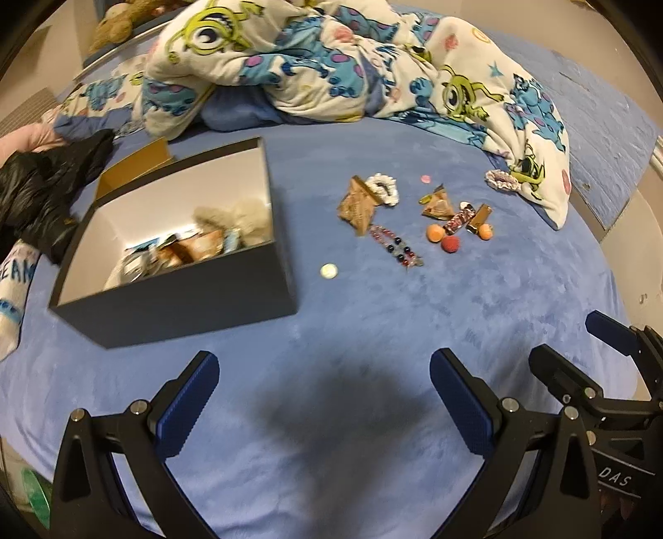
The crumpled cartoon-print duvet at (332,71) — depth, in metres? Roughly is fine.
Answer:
0.46 metres, roughly.
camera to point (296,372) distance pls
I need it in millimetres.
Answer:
249 millimetres, roughly.
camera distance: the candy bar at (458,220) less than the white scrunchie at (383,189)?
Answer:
Yes
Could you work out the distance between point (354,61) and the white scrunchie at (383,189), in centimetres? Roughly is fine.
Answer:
approx 39 centimetres
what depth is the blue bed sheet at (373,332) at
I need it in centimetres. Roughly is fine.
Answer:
Approximately 27 centimetres.
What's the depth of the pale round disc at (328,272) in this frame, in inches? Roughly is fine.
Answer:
The depth is 12 inches.
